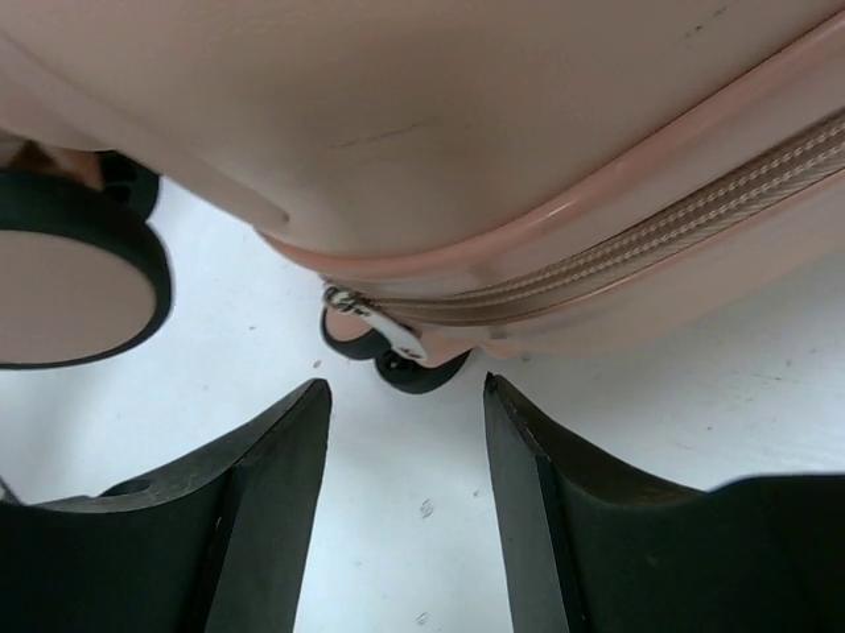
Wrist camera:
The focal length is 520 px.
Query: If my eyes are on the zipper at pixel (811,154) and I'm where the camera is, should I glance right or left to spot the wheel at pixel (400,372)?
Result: Left.
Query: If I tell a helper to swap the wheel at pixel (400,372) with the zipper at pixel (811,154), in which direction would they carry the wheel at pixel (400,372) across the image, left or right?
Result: Right.
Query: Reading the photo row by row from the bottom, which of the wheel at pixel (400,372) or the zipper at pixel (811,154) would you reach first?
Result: The wheel.
